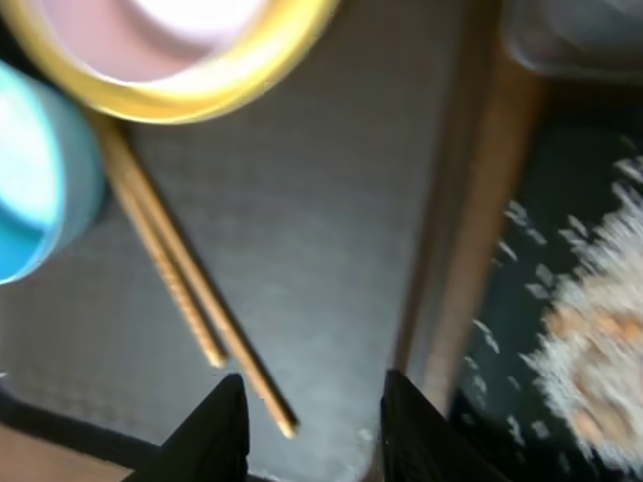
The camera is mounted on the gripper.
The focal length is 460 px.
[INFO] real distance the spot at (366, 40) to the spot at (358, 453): 0.223 metres
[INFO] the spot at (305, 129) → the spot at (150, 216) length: 0.104 metres
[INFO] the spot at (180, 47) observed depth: 0.231 metres
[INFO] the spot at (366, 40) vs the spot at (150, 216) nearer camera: the spot at (366, 40)
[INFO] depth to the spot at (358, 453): 0.265 metres
